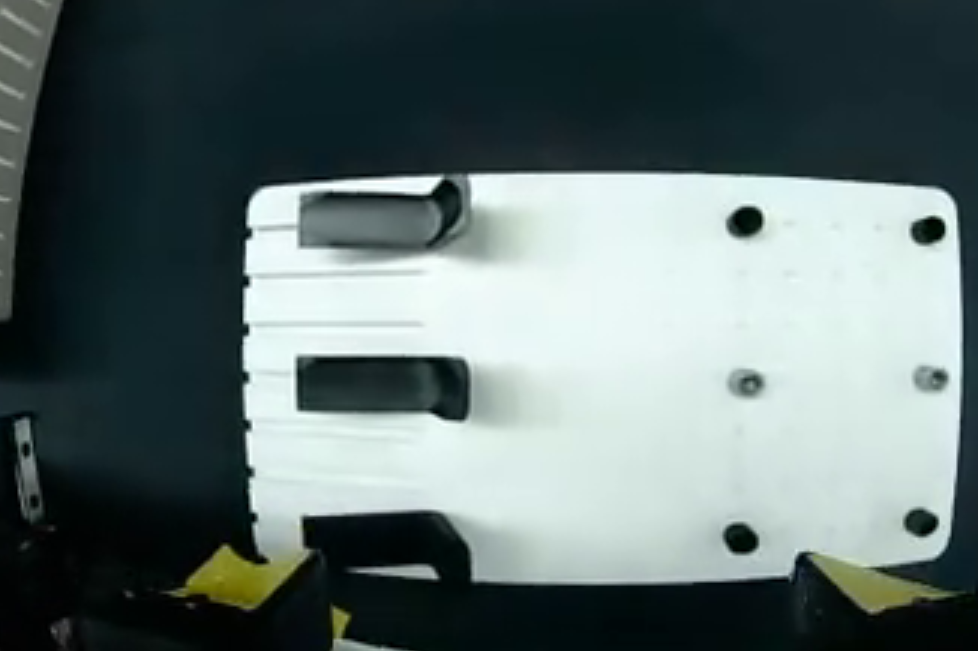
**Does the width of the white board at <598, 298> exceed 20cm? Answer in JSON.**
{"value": false}

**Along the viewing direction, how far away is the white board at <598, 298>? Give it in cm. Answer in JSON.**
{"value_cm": 23.5}

